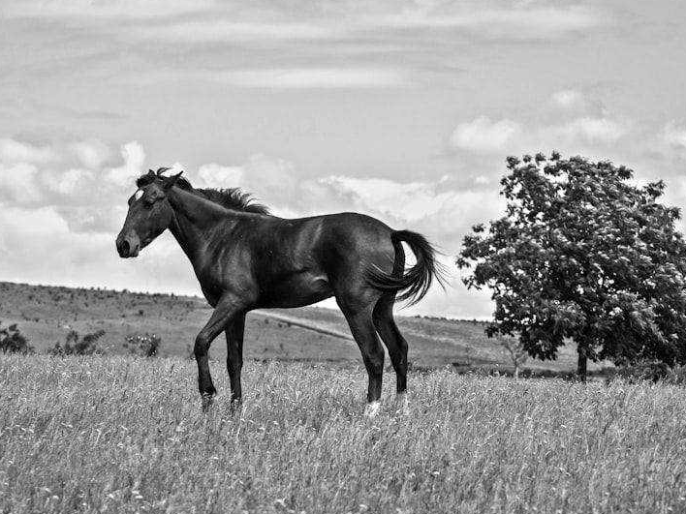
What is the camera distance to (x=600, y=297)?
4165cm

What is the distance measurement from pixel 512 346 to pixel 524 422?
48.0 meters

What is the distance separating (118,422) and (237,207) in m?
3.91

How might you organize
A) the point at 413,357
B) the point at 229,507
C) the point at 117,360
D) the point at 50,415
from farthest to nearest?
the point at 413,357
the point at 117,360
the point at 50,415
the point at 229,507

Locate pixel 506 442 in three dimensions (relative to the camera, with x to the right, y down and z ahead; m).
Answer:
(1.65, 1.88, 11.19)

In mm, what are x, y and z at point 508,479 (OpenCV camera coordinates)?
(1429, 1927, 9579)

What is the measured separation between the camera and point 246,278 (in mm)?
14268

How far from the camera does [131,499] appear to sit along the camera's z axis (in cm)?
904

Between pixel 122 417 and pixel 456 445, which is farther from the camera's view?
pixel 122 417

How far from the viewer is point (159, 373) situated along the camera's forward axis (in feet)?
65.3

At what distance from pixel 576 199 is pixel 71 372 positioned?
28.1 m

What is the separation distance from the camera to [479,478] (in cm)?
938

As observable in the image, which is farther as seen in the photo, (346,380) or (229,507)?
(346,380)

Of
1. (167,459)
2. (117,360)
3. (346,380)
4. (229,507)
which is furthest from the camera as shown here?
(117,360)

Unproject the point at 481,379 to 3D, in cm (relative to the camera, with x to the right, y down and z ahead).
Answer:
(262, 233, 2100)

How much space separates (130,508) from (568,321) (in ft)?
107

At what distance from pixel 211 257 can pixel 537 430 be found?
5005 mm

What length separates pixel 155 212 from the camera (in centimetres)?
1496

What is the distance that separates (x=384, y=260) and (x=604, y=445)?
12.5ft

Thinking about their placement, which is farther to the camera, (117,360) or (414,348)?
(414,348)

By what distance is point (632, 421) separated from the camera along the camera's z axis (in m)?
13.3

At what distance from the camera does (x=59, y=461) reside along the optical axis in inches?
401

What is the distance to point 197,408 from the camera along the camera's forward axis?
46.5 feet
